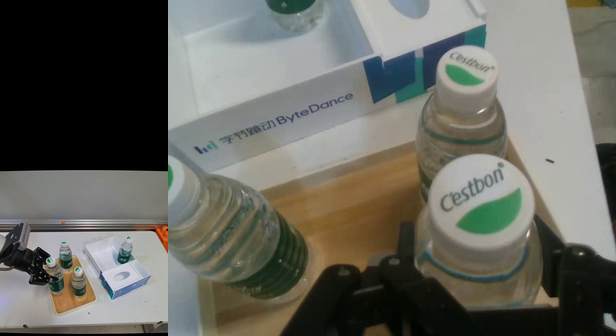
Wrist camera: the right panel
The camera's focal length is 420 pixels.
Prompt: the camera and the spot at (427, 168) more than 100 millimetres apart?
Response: yes

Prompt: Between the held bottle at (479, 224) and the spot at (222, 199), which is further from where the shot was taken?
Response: spot at (222, 199)

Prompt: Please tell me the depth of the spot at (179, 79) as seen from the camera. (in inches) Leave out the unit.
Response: 17.3

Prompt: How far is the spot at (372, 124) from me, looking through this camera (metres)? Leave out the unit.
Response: 0.434

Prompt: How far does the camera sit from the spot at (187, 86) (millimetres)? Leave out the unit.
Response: 456

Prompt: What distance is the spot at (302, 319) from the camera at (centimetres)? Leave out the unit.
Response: 10.7

